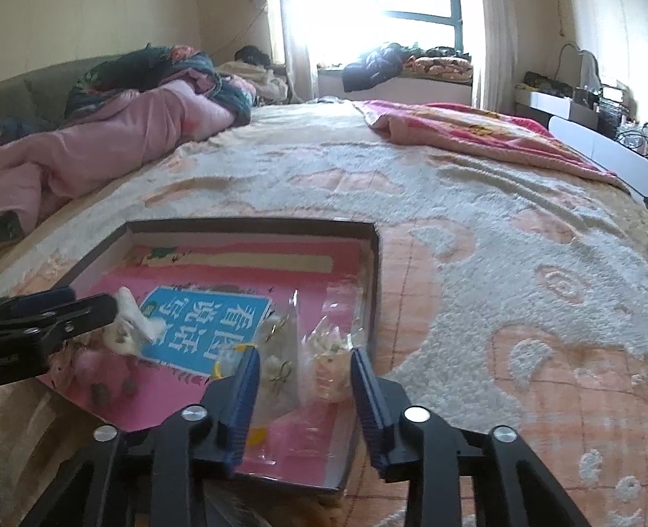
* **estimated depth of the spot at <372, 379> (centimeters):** 9
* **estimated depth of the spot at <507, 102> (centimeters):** 205
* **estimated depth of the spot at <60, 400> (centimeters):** 12
